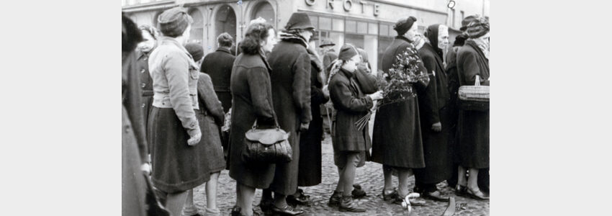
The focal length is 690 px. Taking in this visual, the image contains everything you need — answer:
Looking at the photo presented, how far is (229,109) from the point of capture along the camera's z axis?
20.0 ft

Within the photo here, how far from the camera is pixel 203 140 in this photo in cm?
571

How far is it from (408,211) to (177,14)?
2711 mm

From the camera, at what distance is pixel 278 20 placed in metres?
5.96

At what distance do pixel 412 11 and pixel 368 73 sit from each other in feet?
2.26

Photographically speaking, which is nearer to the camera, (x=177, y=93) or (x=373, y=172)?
(x=177, y=93)

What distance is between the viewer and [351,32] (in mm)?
6152

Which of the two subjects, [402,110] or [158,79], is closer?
[158,79]

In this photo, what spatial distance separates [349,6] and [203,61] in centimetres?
140

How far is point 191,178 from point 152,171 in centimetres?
34

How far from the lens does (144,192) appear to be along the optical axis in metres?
5.87

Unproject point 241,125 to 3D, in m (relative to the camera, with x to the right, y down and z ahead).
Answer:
(-0.55, 0.15, 5.93)

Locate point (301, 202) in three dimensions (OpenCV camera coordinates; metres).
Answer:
(-0.04, 0.87, 6.38)

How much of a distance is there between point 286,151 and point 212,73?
36.4 inches

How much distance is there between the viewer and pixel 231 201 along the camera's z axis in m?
6.19

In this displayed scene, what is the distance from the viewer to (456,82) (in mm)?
6594

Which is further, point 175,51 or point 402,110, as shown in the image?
point 402,110

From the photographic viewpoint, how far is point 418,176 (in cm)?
658

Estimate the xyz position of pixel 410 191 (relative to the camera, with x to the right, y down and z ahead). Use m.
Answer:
(0.99, 0.79, 6.54)

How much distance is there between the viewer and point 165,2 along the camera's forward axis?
5.88 metres

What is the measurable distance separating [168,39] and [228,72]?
0.70 metres
